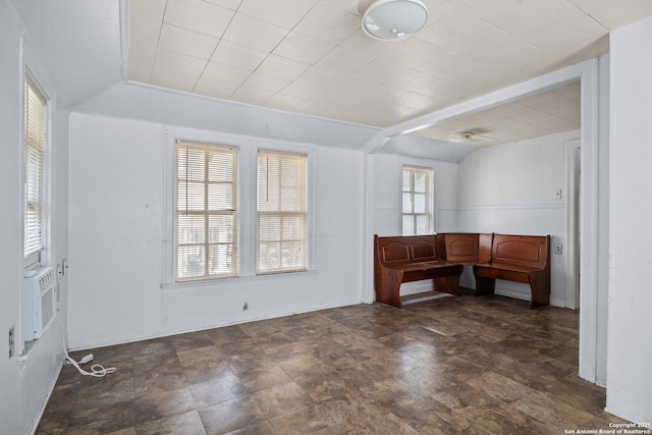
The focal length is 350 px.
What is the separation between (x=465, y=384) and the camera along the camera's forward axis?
2.92 metres

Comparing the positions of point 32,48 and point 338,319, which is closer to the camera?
point 32,48

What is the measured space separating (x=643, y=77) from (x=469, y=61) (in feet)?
3.81

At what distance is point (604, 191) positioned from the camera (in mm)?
2773

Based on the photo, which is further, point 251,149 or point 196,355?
point 251,149

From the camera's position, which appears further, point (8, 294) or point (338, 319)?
point (338, 319)

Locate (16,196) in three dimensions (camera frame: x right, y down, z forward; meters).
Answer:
(-1.74, -0.12, 1.98)

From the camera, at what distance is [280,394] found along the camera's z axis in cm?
277

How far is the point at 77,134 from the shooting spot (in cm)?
366

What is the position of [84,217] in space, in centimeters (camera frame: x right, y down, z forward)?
(-253, 0, 368)

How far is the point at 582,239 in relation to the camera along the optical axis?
293 centimetres

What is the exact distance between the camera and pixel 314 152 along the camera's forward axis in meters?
5.18

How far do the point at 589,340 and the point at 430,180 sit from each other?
4.17m

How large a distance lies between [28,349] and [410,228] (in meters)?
5.45

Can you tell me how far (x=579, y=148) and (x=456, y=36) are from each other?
13.0 ft

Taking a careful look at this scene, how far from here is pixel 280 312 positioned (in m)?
4.90

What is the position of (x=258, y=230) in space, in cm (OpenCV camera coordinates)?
(-93, 18, 482)

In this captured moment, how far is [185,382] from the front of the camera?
297cm

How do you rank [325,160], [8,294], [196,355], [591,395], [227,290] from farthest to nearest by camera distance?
[325,160] → [227,290] → [196,355] → [591,395] → [8,294]

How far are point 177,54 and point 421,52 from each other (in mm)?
1952

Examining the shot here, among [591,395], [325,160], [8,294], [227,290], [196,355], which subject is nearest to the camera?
[8,294]

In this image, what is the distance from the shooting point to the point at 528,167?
5.93 m

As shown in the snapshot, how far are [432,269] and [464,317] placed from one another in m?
0.95
